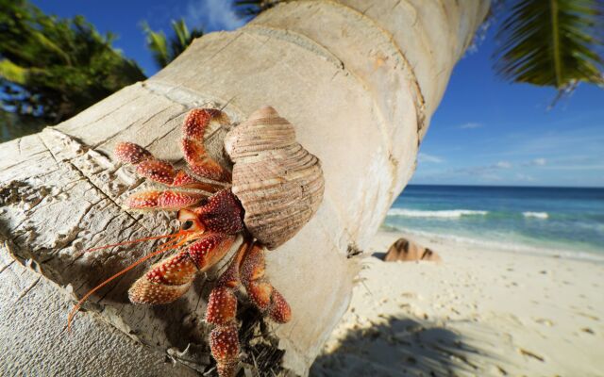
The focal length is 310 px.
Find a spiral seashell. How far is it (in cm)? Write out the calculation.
Position in the image: (274, 176)
Edge pixels: (257, 110), (289, 238)
Size in the image = √((289 - 257)² + (238 - 110)²) = 132 px
True size ≈ 5.0 cm
Distance from the camera = focal length × true size / size in the image = 310 × 5.0 / 132 = 11.7 cm
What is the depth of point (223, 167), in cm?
12.9
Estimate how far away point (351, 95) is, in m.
0.143
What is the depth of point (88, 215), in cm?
9.7
